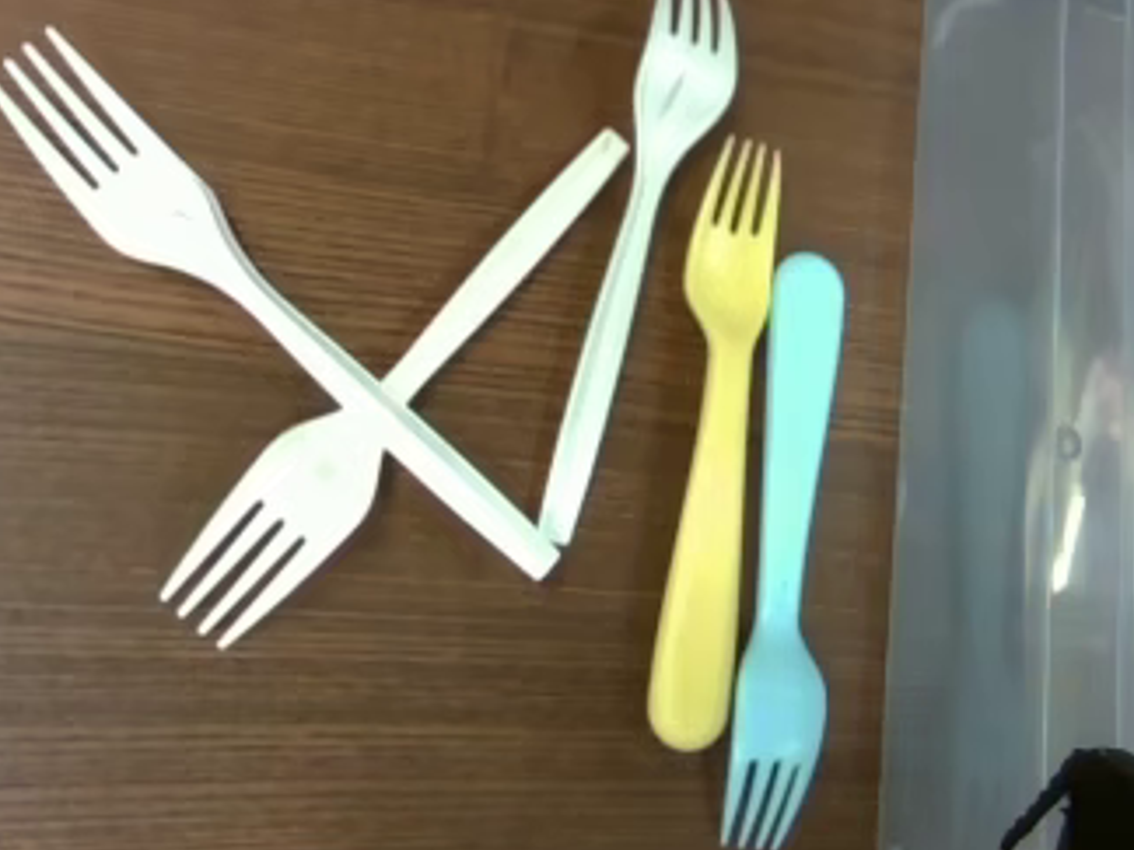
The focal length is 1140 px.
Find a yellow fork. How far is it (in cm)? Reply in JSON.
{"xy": [736, 229], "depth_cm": 31.2}
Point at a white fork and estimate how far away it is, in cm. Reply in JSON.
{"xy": [145, 201], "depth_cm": 26.7}
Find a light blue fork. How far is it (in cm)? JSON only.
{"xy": [782, 683], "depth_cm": 28.7}
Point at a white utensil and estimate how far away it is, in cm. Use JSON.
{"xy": [687, 68], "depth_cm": 30.4}
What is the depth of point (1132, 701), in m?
0.222
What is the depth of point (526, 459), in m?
0.287
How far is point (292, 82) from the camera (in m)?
0.287
